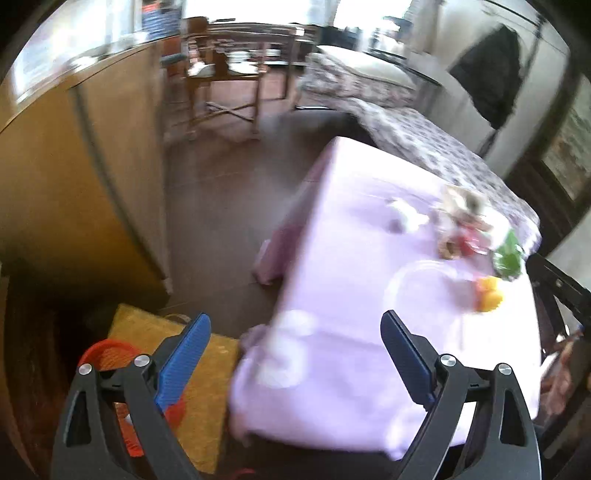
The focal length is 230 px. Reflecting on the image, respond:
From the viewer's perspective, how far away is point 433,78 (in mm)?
1323

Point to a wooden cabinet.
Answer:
(74, 184)

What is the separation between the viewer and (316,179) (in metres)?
0.487

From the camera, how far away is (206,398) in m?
0.376

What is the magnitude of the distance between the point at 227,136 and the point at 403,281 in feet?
4.514

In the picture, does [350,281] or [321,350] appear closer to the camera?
[321,350]

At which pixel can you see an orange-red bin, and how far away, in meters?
(115, 356), 0.286 meters

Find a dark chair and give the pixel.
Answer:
(562, 296)

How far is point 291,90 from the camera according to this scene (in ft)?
6.436

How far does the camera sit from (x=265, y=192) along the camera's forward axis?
39.91 inches

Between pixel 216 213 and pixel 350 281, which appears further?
pixel 216 213

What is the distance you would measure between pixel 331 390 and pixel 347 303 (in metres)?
0.088

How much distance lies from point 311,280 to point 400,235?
0.146 meters

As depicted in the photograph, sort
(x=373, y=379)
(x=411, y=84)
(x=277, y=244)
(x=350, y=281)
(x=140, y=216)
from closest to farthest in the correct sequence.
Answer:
(x=373, y=379), (x=350, y=281), (x=140, y=216), (x=277, y=244), (x=411, y=84)

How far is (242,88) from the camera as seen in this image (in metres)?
1.931

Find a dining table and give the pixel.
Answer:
(252, 28)

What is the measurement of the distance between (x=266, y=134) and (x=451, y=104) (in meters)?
1.460

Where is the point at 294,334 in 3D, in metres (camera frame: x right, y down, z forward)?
(-0.001, 0.084, 0.192)

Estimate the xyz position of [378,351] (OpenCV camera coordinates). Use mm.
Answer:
(81, 107, 190)

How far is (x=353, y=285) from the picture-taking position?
231 millimetres

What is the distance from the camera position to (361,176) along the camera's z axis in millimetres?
355

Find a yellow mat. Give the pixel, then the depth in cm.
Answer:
(207, 369), 41.7 cm
